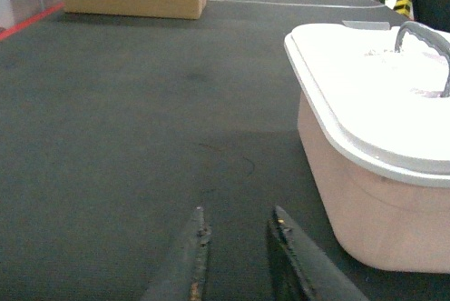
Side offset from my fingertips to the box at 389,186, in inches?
5.3 in right.
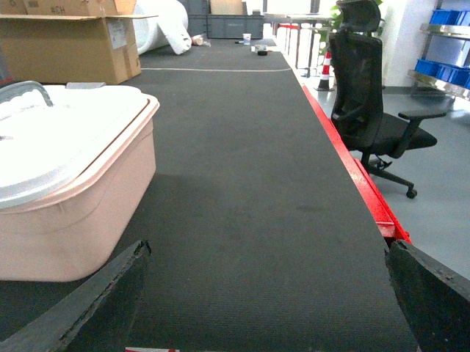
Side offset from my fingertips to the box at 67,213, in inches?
7.0 in left.
